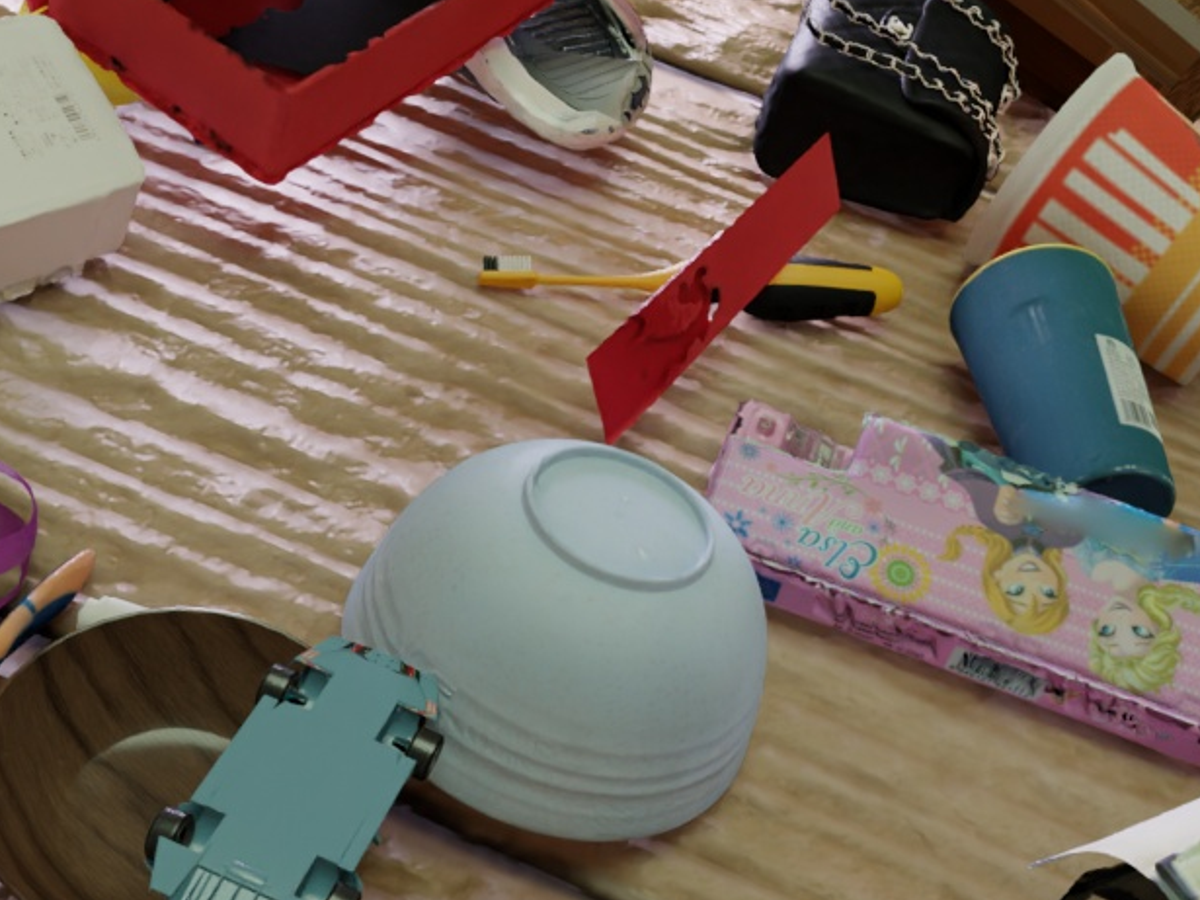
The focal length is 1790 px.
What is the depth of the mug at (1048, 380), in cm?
77.5
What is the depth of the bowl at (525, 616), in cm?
60.5
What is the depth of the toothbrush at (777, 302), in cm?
80.8
